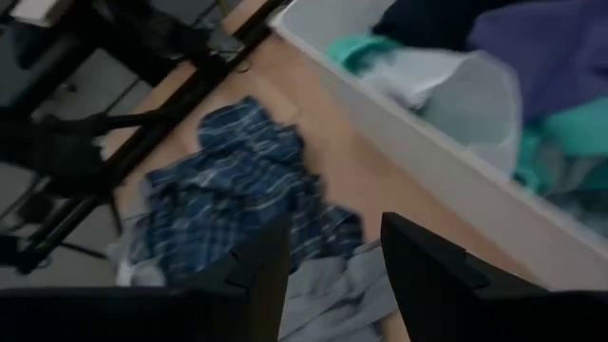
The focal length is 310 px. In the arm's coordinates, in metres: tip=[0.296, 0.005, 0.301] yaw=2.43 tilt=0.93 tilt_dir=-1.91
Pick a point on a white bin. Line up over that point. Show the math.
White bin: pixel (319, 24)
Where the gripper would land: (433, 301)
Gap right in the picture: about -0.051 m
Gap up in the picture: about 0.273 m
Picture right, in the arm's axes = (cos(yaw), sin(yaw)) = (cos(2.43), sin(2.43)) = (-0.757, 0.653)
Picture up, in the arm's axes = (-sin(yaw), cos(yaw)) = (-0.653, -0.757)
Move = gap right * picture right + gap up * picture up = -0.051 * (-0.757, 0.653) + 0.273 * (-0.653, -0.757) = (-0.140, -0.240) m
Goal = tip + move = (0.296, 0.005) + (-0.140, -0.240) = (0.156, -0.235) m
Distance to move = sqrt((-0.140)^2 + (-0.240)^2) = 0.278 m
Lined up before moving (within 0.02 m)? 0.278 >= 0.02, so no
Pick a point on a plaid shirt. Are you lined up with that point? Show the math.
Plaid shirt: pixel (243, 181)
Where the gripper would land: (433, 301)
Gap right in the picture: about -0.217 m
Gap up in the picture: about 0.156 m
Picture right, in the arm's axes = (cos(yaw), sin(yaw)) = (cos(2.43), sin(2.43)) = (-0.757, 0.653)
Picture up, in the arm's axes = (-sin(yaw), cos(yaw)) = (-0.653, -0.757)
Move = gap right * picture right + gap up * picture up = -0.217 * (-0.757, 0.653) + 0.156 * (-0.653, -0.757) = (0.062, -0.260) m
Goal = tip + move = (0.296, 0.005) + (0.062, -0.260) = (0.358, -0.255) m
Distance to move = sqrt(0.062^2 + (-0.260)^2) = 0.267 m
Lined up (within 0.02 m)? 0.267 >= 0.02, so no
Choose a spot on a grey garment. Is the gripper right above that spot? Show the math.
Grey garment: pixel (338, 297)
Where the gripper would land: (433, 301)
Gap right in the picture: about -0.095 m
Gap up in the picture: about 0.003 m
Picture right, in the arm's axes = (cos(yaw), sin(yaw)) = (cos(2.43), sin(2.43)) = (-0.757, 0.653)
Picture up, in the arm's axes = (-sin(yaw), cos(yaw)) = (-0.653, -0.757)
Move = gap right * picture right + gap up * picture up = -0.095 * (-0.757, 0.653) + 0.003 * (-0.653, -0.757) = (0.070, -0.064) m
Goal = tip + move = (0.296, 0.005) + (0.070, -0.064) = (0.366, -0.059) m
Distance to move = sqrt(0.070^2 + (-0.064)^2) = 0.095 m
Lined up (within 0.02 m)? 0.095 >= 0.02, so no
